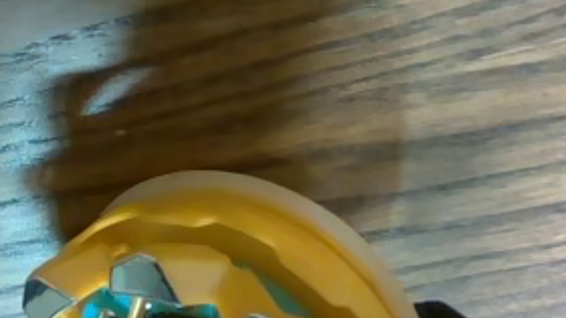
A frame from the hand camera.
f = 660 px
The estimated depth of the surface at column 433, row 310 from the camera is 9.4 centimeters.
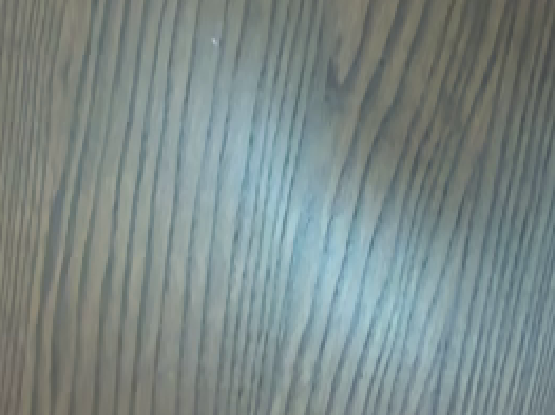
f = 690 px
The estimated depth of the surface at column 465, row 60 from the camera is 28.8 centimeters.
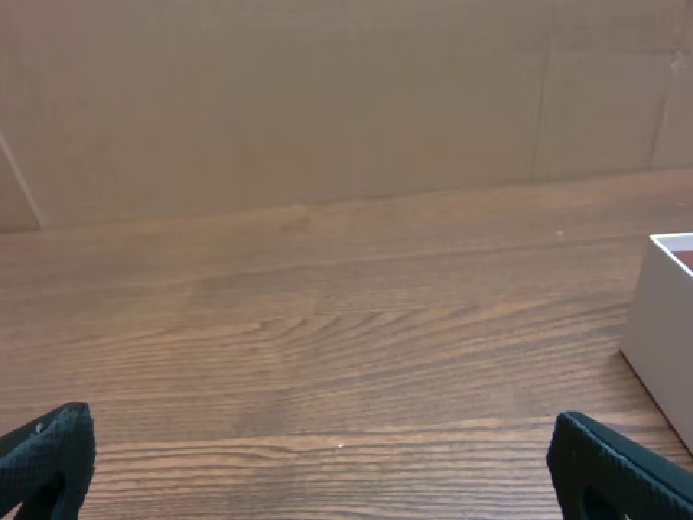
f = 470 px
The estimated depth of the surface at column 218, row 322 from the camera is 40.9 centimeters.
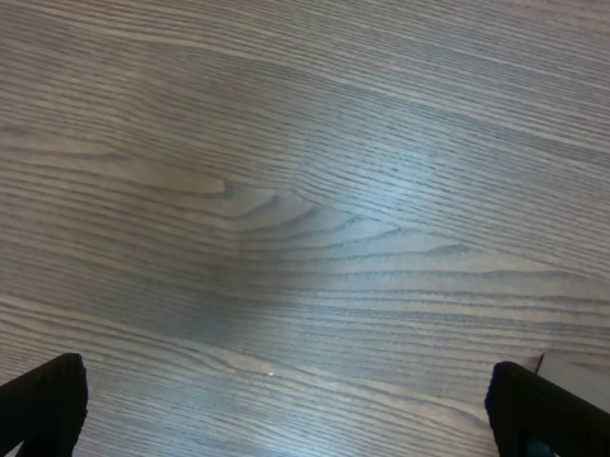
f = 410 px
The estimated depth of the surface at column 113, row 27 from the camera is 28.4 centimeters.
